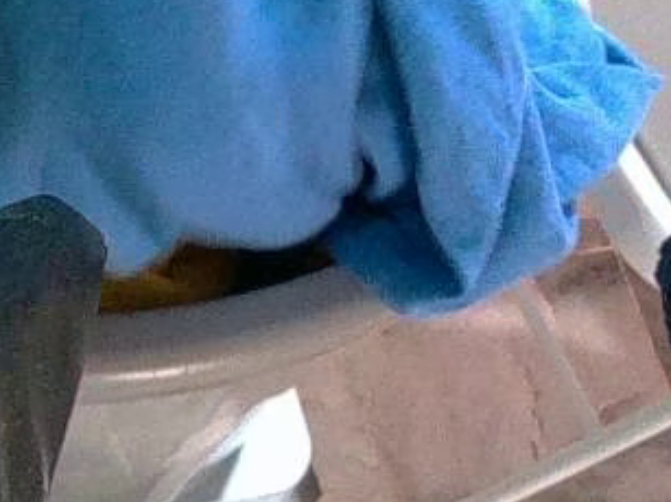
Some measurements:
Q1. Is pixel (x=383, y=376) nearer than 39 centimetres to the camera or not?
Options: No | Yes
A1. No

